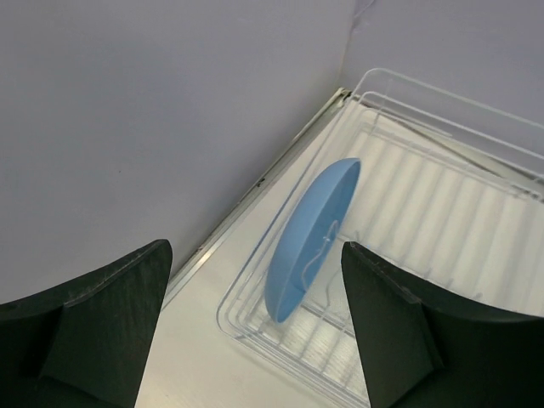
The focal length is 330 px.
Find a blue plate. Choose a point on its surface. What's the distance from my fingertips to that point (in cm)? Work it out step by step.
Where the fingertips would meet: at (256, 247), depth: about 14.9 cm
Blue plate: at (312, 227), depth: about 27.7 cm
Ahead = object depth - fingertip depth = 27.7 - 14.9 = 12.8 cm
Right of the fingertips: about 4.2 cm
Down from the fingertips: about -0.2 cm
Distance = sqrt(ahead^2 + right^2 + down^2) = sqrt(12.8^2 + 4.2^2 + (-0.2)^2) = 13.5 cm
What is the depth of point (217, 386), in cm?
40.7
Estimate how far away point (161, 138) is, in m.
0.32
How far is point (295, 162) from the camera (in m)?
0.54
